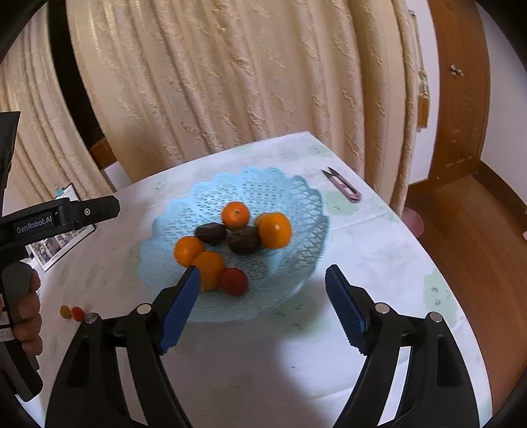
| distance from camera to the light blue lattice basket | 0.269m. |
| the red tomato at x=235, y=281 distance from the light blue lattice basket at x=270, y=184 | 0.138m. |
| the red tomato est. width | 0.028m. |
